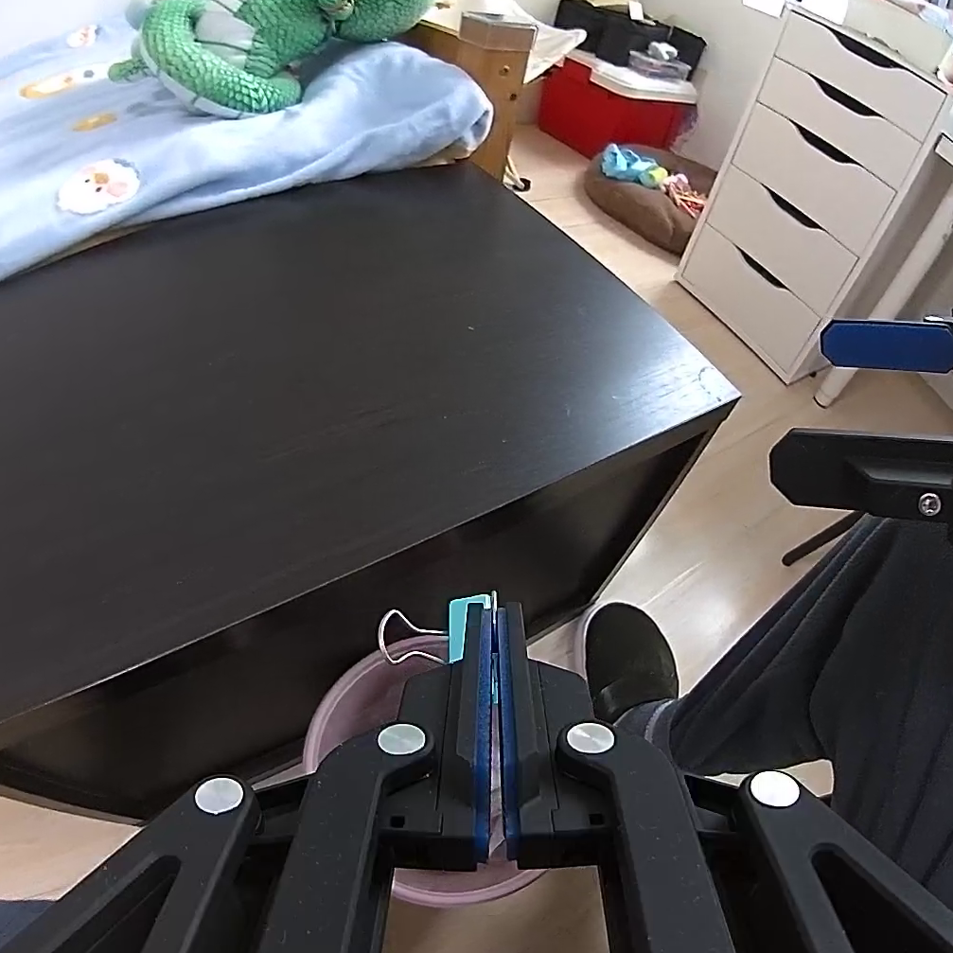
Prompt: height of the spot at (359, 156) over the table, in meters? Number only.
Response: 0.023

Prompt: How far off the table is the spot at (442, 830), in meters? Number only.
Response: 0.173

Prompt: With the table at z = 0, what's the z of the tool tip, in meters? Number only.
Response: 0.129

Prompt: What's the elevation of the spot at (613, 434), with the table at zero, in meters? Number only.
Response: 0.000

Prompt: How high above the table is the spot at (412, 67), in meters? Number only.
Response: 0.091

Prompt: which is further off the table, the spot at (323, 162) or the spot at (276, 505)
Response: spot at (323, 162)

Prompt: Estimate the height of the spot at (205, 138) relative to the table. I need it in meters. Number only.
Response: 0.053

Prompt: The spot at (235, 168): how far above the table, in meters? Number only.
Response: 0.032

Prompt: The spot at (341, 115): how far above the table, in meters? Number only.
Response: 0.050

